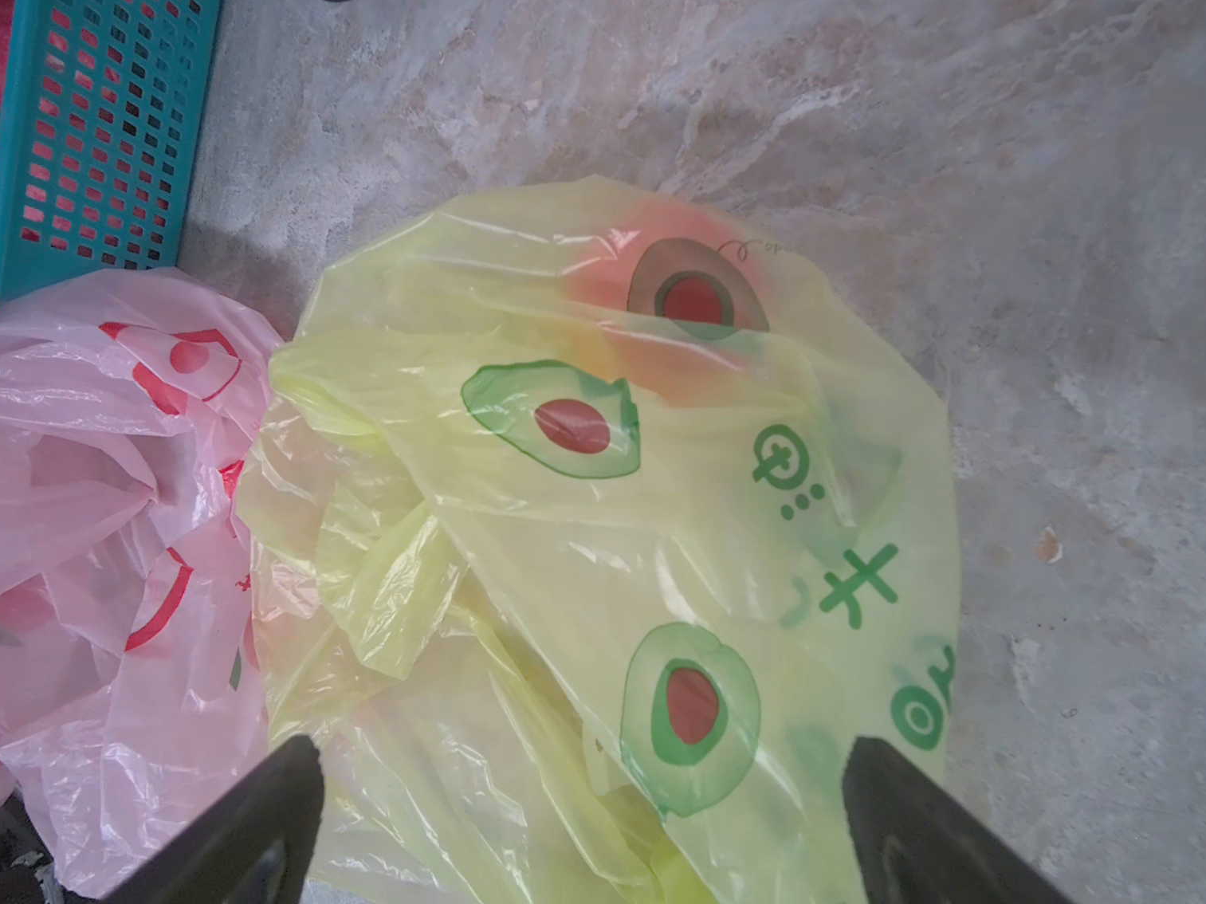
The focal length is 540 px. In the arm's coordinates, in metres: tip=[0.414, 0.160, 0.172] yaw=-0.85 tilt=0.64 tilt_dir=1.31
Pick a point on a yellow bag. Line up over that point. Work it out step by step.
Yellow bag: pixel (666, 527)
Spot straight below the gripper: (644, 686)
Error right in the image ≈ 0.004 m
Error up in the image ≈ 0.035 m
Image right, in the arm's axes = (cos(yaw), sin(yaw)) = (cos(-0.85), sin(-0.85)) = (0.660, -0.751)
Image up, in the arm's axes = (-sin(yaw), cos(yaw)) = (0.751, 0.660)
Move = error right * image right + error up * image up = 0.004 * (0.660, -0.751) + 0.035 * (0.751, 0.660) = (0.029, 0.020) m
New position = tip + move = (0.414, 0.160) + (0.029, 0.020) = (0.443, 0.180) m
Distance to move = sqrt(0.029^2 + 0.020^2) = 0.035 m
Lined up to begin with (within 0.02 m)? 0.035 >= 0.02, so no
